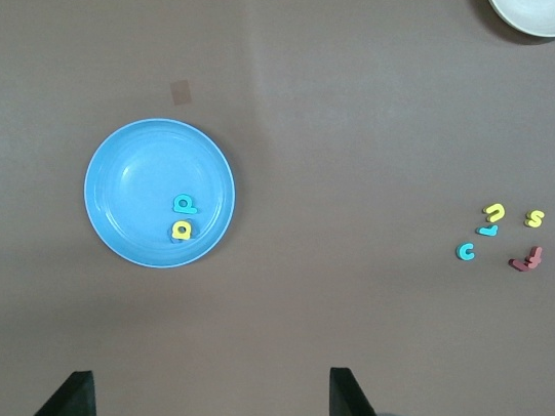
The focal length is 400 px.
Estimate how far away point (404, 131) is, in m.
0.55
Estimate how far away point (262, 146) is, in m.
0.54
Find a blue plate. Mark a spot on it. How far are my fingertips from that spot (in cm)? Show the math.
Where the fingertips would meet: pixel (214, 377), depth ≈ 16.4 cm
Blue plate: pixel (152, 161), depth ≈ 53.2 cm
Forward = object depth − fingertip depth = 53.2 − 16.4 = 36.8 cm
Right of the fingertips ≈ -10.6 cm
Down from the fingertips ≈ -15.0 cm
Total distance = √(forward² + right² + down²) = √(36.8² + (-10.6)² + (-15.0)²) = 41.1 cm
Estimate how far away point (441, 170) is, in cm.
55.9
